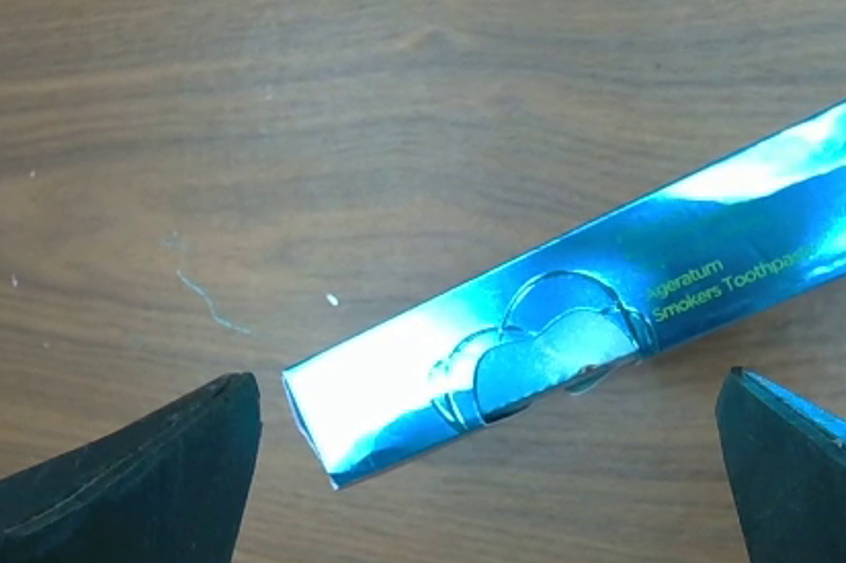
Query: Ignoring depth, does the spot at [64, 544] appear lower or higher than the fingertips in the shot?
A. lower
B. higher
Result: A
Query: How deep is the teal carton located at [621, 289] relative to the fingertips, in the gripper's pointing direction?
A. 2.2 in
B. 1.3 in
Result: A
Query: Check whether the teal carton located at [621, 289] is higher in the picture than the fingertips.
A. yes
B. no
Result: A
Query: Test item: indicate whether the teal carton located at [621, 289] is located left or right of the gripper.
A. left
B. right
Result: B
